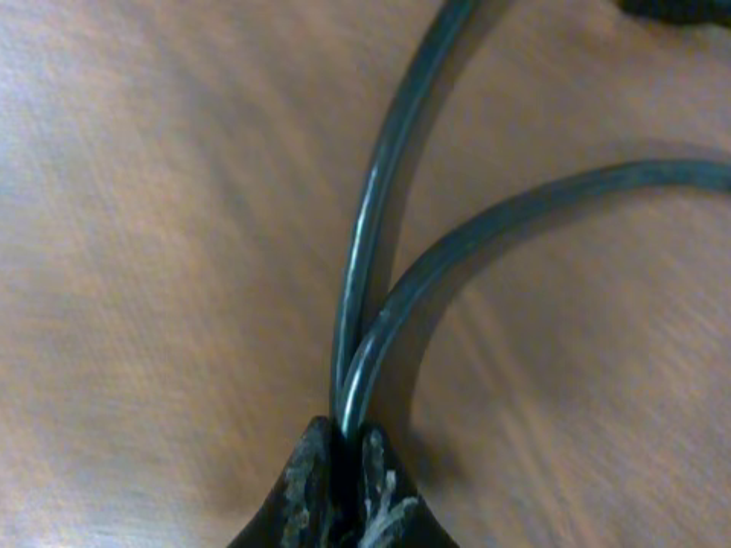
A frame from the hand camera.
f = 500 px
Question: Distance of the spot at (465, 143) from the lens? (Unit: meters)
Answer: Somewhere near 0.109 m.

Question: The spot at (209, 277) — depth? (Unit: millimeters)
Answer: Roughly 99 mm from the viewpoint.

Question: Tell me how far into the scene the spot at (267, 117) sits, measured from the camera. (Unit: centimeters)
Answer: Roughly 10.2 cm from the viewpoint.

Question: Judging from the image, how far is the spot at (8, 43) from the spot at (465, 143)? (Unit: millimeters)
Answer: It's about 95 mm.

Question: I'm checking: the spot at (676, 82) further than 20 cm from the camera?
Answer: no

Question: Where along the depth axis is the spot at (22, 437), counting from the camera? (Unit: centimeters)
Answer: Estimated at 9.2 cm.

